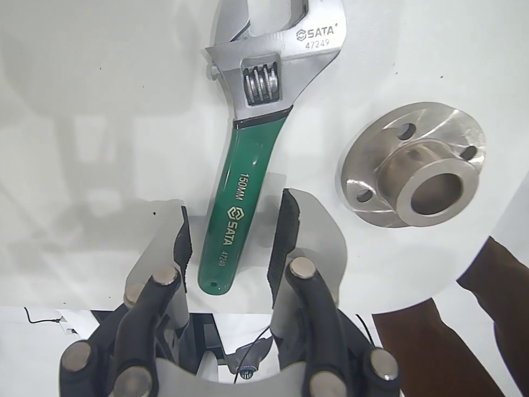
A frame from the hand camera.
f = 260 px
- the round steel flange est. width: 2.3 inches
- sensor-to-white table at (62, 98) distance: 4.0 inches
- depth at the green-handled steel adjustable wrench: 3.8 inches
